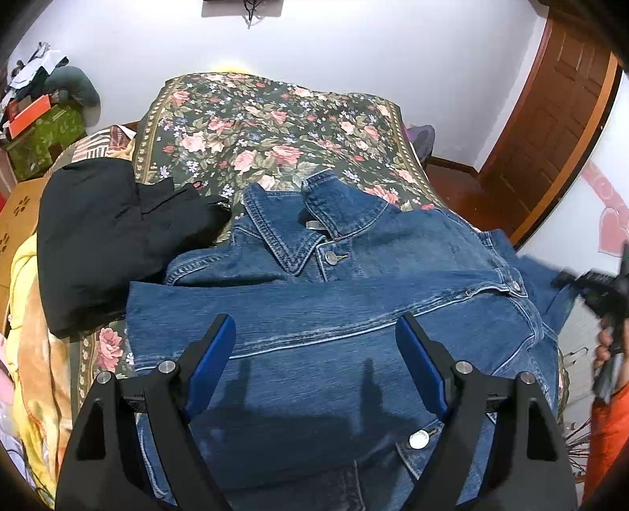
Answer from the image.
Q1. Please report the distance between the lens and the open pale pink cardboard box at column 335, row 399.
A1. No open pale pink cardboard box in this image.

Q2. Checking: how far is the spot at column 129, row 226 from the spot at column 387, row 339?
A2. 12.4 in.

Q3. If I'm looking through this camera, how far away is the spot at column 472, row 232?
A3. 11.8 in.

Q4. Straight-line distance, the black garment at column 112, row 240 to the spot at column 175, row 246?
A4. 3.6 in.

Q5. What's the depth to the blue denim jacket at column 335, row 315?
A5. 8.0 in.

